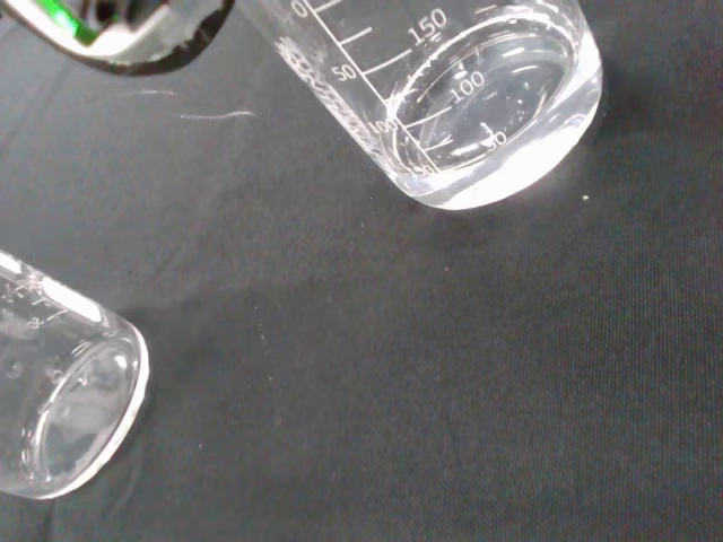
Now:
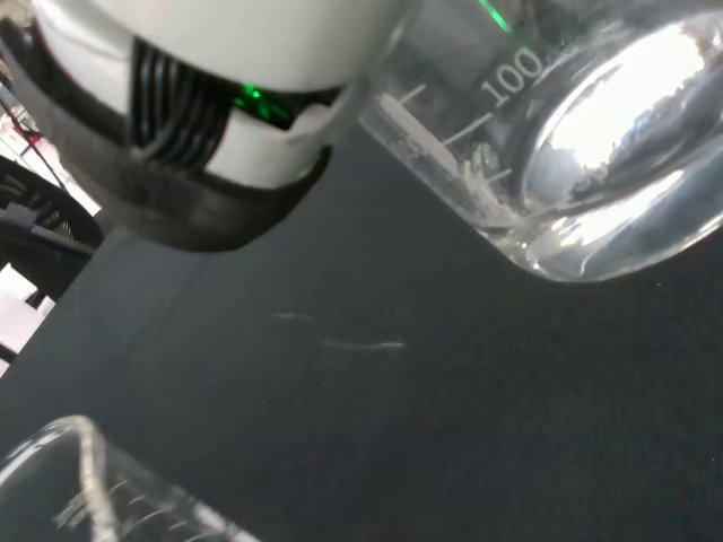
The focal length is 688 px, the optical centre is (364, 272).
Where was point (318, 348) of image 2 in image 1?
[175, 121]
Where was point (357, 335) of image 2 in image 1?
[212, 106]
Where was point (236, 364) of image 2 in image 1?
[102, 143]
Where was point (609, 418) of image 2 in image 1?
hidden
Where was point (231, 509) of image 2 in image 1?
[84, 275]
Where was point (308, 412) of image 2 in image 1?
[160, 183]
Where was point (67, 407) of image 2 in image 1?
out of view
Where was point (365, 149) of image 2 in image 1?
out of view
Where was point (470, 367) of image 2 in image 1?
[305, 128]
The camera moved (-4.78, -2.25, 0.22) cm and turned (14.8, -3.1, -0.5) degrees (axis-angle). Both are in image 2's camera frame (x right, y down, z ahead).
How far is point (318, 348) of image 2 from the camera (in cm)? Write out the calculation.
In image 1: (175, 121)
Lens distortion: small
Corrected for the turn = (175, 121) rotated by (-14.8, 3.1, 0.5) degrees = (219, 300)
Shift in x = 219 − 318 = -99 px
Pixels from centre = 219 − 364 = -145 px
Depth = (focal length × move right − pixels from centre × move ahead) / shift = (688 × (-4.78) − (-145) × 0.22) / (-99) = (-3288.64 − (-31.9)) / (-99) = -3256.74 / (-99) = 32.9 cm
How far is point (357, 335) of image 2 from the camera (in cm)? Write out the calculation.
In image 1: (212, 106)
Lens distortion: small
Corrected for the turn = (212, 106) rotated by (-14.8, 3.1, 0.5) degrees = (255, 287)
Shift in x = 255 − 357 = -102 px
Pixels from centre = 255 − 364 = -109 px
Depth = (focal length × move right − pixels from centre × move ahead) / shift = (688 × (-4.78) − (-109) × 0.22) / (-102) = (-3288.64 − (-23.98)) / (-102) = -3264.66 / (-102) = 32.0 cm
